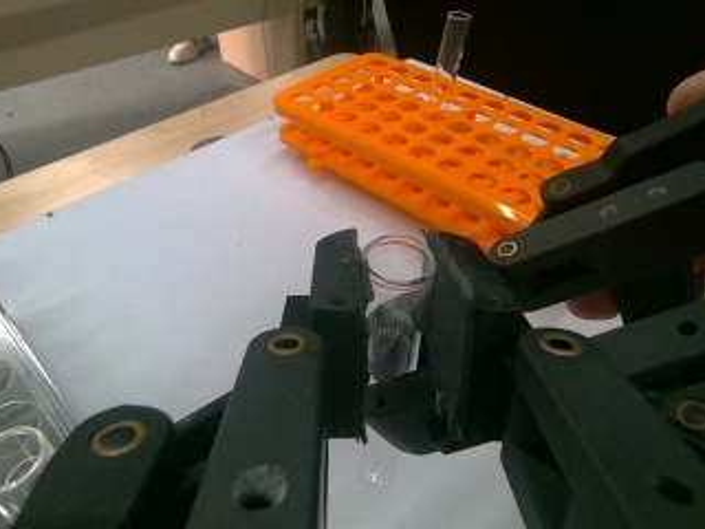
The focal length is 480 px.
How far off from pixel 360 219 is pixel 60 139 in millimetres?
1807

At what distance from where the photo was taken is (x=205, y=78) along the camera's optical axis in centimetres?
210.9

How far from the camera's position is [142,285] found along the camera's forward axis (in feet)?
0.95

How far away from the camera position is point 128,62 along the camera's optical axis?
7.292ft

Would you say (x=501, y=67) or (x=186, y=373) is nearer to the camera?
(x=186, y=373)

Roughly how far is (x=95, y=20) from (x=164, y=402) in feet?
4.66

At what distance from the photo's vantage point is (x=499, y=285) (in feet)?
0.28

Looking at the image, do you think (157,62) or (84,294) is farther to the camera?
(157,62)

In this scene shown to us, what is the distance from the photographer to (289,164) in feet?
1.25

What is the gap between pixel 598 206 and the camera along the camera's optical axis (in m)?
0.11

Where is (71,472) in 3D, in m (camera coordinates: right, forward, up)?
(-0.032, 0.053, -0.023)

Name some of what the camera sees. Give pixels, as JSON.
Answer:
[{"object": "clear glass tube", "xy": [395, 289]}]

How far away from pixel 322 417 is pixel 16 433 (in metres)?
0.14

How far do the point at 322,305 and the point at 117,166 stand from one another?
400 millimetres

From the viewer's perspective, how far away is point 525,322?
3.08 inches

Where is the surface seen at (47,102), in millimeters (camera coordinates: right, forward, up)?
(-1257, 1930, 667)

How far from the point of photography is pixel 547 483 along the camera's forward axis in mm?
69

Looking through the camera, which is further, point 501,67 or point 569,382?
point 501,67
